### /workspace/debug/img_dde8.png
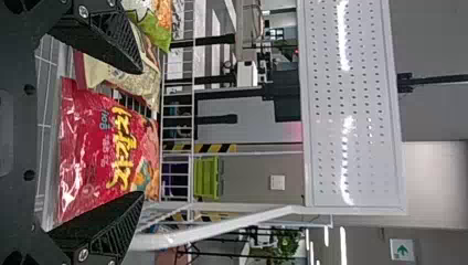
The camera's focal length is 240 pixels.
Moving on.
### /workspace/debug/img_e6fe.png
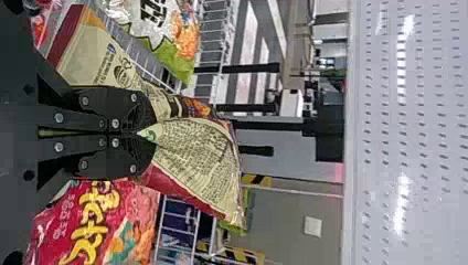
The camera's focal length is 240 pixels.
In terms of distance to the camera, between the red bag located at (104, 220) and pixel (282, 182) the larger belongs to pixel (282, 182).
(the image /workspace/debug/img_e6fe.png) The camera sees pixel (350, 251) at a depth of one foot.
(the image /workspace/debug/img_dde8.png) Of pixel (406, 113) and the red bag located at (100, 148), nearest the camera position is the red bag located at (100, 148).
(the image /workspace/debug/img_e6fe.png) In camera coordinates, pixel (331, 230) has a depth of six feet.
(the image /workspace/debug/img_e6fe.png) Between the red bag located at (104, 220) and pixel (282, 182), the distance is six feet.
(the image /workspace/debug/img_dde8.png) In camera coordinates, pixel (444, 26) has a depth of eight feet.
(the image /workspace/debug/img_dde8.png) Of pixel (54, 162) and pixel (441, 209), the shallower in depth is pixel (54, 162).
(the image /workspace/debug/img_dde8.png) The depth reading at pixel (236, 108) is seven feet.
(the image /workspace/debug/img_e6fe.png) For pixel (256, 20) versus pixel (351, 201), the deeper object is pixel (256, 20).
